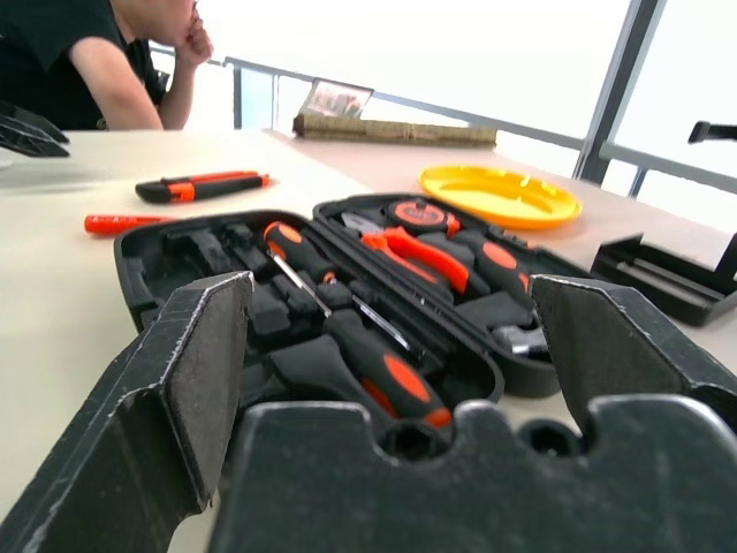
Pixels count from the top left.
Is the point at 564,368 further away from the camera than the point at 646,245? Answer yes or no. no
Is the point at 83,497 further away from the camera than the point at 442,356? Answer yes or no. no
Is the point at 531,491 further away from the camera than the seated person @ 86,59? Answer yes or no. no
